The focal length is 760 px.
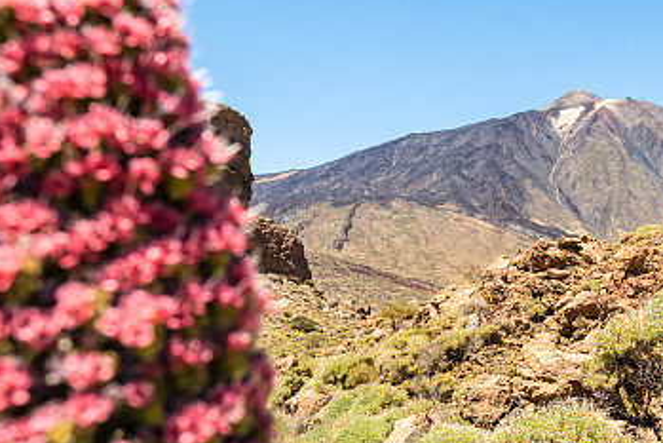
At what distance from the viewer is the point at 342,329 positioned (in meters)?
33.9

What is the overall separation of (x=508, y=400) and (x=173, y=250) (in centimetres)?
1065

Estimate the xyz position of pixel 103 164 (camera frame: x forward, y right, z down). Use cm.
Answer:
(184, -50, -12)

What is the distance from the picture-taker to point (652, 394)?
33.3ft

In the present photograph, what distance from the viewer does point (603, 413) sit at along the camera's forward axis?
10001 millimetres

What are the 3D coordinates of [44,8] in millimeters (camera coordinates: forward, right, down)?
(1976, -653, -493)

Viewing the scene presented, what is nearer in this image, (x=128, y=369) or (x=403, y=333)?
(x=128, y=369)

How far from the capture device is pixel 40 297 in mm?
1752

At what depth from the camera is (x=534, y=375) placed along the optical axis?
37.9ft

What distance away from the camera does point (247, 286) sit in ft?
6.31

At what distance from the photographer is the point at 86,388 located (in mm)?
1671

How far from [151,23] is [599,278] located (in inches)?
562

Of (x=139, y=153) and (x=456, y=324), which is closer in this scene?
(x=139, y=153)

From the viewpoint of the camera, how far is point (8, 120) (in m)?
1.88

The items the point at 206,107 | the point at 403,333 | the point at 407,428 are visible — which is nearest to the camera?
the point at 206,107

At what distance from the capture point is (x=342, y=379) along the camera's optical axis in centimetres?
2007

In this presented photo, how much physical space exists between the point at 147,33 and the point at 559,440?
7.80 metres

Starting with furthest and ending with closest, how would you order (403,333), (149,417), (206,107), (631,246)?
1. (403,333)
2. (631,246)
3. (206,107)
4. (149,417)

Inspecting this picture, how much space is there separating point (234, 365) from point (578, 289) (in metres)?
14.2

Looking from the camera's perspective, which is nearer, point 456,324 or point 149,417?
point 149,417

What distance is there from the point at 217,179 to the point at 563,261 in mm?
15697

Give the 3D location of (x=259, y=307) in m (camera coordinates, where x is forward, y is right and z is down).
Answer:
(1.96, -0.17, 0.22)

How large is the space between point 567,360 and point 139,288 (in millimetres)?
10672
